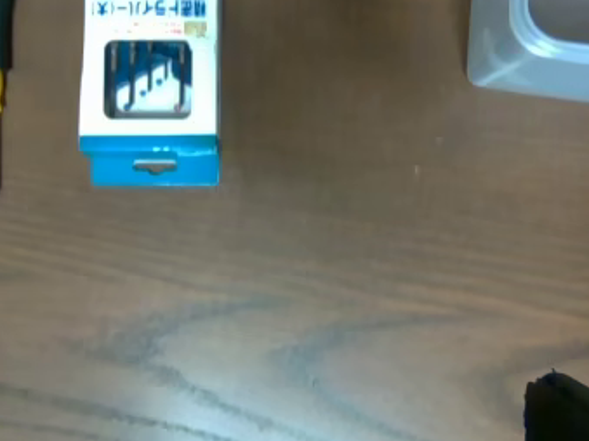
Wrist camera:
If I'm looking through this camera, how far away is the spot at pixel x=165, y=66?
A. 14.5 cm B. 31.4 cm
B.

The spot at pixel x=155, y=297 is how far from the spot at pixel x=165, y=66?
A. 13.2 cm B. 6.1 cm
A.

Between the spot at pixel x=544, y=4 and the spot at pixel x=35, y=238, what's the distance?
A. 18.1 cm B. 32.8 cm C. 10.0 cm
B.

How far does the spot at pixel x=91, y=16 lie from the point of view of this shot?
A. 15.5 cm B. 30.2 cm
B.

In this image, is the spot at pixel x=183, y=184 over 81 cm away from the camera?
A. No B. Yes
A.

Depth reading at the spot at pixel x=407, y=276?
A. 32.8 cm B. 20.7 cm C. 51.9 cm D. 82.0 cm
A.

